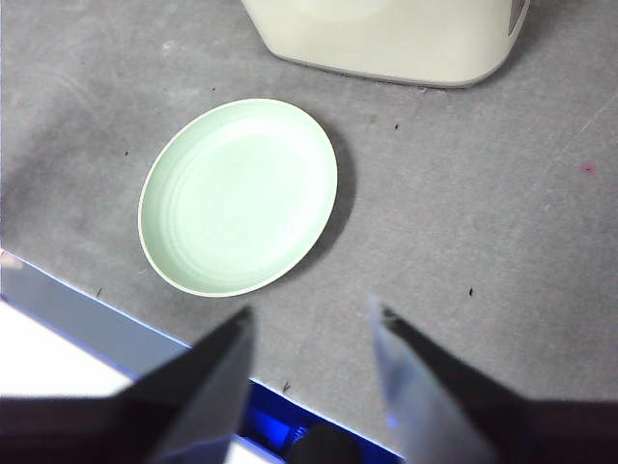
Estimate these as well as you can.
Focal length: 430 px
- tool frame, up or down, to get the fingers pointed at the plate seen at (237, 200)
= down
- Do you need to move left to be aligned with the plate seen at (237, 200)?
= Yes.
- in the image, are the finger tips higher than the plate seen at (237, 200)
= No.
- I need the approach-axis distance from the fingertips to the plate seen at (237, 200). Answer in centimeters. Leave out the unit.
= 28.0
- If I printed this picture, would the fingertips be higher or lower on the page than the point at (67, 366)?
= Higher.
